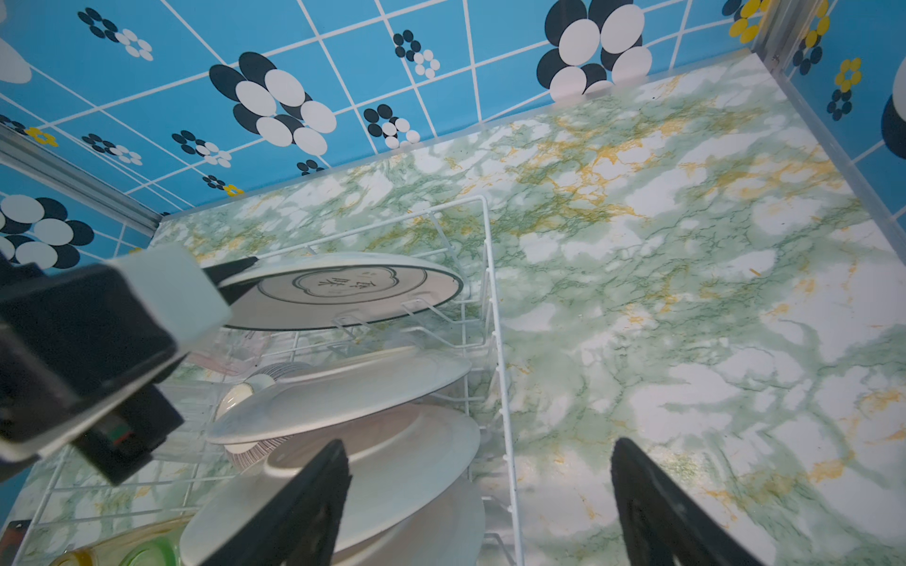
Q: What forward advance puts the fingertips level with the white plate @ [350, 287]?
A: 186 millimeters
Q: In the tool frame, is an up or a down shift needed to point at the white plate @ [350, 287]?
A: down
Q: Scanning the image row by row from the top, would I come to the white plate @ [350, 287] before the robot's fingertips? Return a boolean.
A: true
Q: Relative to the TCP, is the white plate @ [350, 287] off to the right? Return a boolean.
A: false
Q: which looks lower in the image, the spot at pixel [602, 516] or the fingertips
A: the spot at pixel [602, 516]
